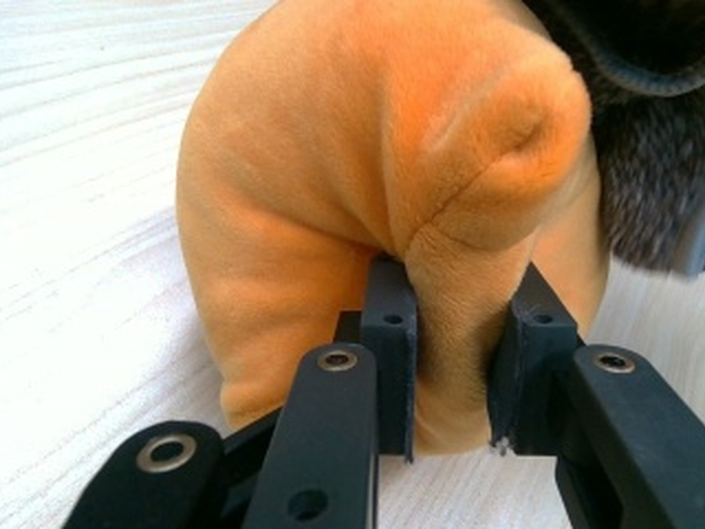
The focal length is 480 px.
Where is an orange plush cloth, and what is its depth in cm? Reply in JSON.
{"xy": [386, 131], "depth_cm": 7.3}
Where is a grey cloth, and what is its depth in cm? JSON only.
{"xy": [681, 60], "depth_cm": 10.0}
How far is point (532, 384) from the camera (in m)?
0.078
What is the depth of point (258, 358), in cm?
10.0
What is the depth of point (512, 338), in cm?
8.0
